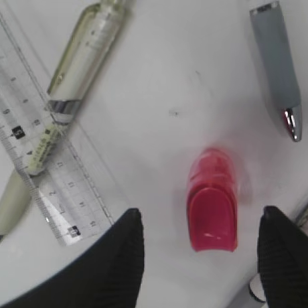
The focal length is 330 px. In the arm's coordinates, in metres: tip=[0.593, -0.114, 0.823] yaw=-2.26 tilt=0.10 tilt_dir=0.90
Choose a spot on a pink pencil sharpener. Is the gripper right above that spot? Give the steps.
Pink pencil sharpener: pixel (213, 201)
Going straight down, the gripper lands at: (199, 214)
Offset right in the image ≈ 0.006 m
Offset up in the image ≈ 0.006 m
Image right, in the arm's axes = (cos(yaw), sin(yaw)) = (cos(-2.26), sin(-2.26)) = (-0.636, -0.772)
Image up, in the arm's axes = (-sin(yaw), cos(yaw)) = (0.772, -0.636)
Move = offset right × image right + offset up × image up = 0.006 × (-0.636, -0.772) + 0.006 × (0.772, -0.636) = (0.001, -0.008) m
Goal = tip + move = (0.593, -0.114) + (0.001, -0.008) = (0.594, -0.122) m
Distance to move = √(0.001² + (-0.008)²) = 0.008 m
Lined up (within 0.02 m)? 0.008 < 0.02, so yes
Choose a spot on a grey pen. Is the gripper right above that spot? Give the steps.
Grey pen: pixel (278, 60)
Going straight down, the gripper lands at: (199, 214)
Offset right in the image ≈ 0.028 m
Offset up in the image ≈ 0.051 m
Image right, in the arm's axes = (cos(yaw), sin(yaw)) = (cos(-2.26), sin(-2.26)) = (-0.636, -0.772)
Image up, in the arm's axes = (-sin(yaw), cos(yaw)) = (0.772, -0.636)
Move = offset right × image right + offset up × image up = 0.028 × (-0.636, -0.772) + 0.051 × (0.772, -0.636) = (0.022, -0.054) m
Goal = tip + move = (0.593, -0.114) + (0.022, -0.054) = (0.615, -0.168) m
Distance to move = √(0.022² + (-0.054)²) = 0.058 m
Lined up (within 0.02 m)? 0.058 ≥ 0.02, so no
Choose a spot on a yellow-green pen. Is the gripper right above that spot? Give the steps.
Yellow-green pen: pixel (81, 60)
Going straight down, the gripper lands at: (199, 214)
Offset right in the image ≈ -0.050 m
Offset up in the image ≈ 0.050 m
Image right, in the arm's axes = (cos(yaw), sin(yaw)) = (cos(-2.26), sin(-2.26)) = (-0.636, -0.772)
Image up, in the arm's axes = (-sin(yaw), cos(yaw)) = (0.772, -0.636)
Move = offset right × image right + offset up × image up = -0.050 × (-0.636, -0.772) + 0.050 × (0.772, -0.636) = (0.070, 0.007) m
Goal = tip + move = (0.593, -0.114) + (0.070, 0.007) = (0.663, -0.107) m
Distance to move = √(0.070² + 0.007²) = 0.070 m
Lined up (within 0.02 m)? 0.070 ≥ 0.02, so no
